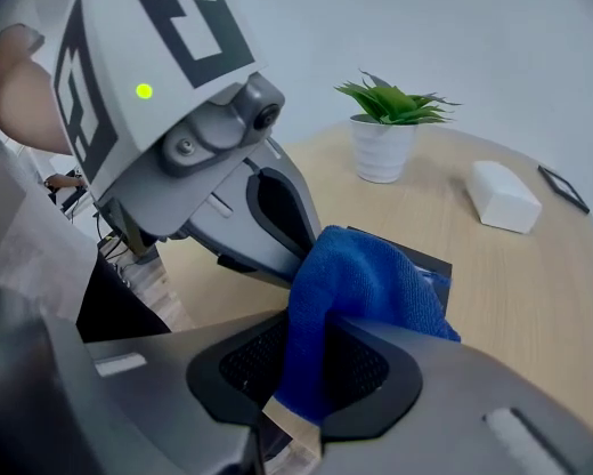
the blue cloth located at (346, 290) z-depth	4.0 in
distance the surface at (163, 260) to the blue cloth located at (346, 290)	9.6 in
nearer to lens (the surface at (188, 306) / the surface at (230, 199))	The surface at (230, 199)
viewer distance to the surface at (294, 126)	43.6 in
